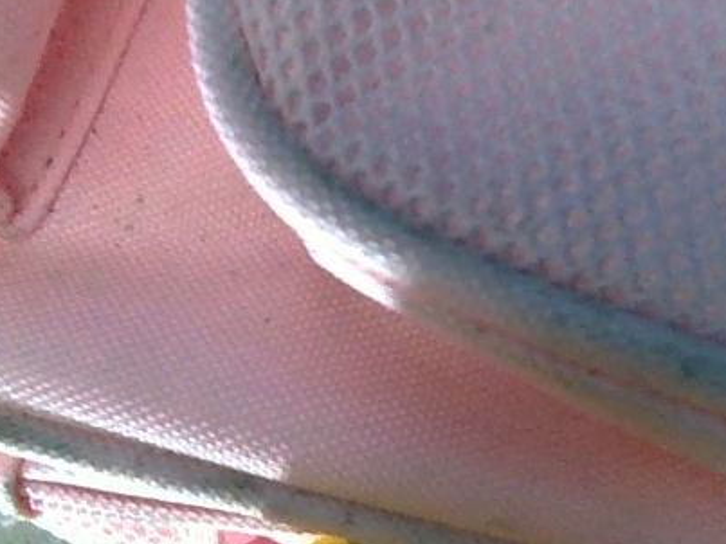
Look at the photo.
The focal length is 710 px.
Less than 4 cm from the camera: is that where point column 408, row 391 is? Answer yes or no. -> No.
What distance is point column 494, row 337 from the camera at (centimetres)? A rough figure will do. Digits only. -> 6
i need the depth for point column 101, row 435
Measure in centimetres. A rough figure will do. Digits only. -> 7
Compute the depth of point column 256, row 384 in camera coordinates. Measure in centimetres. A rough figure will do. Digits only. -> 7
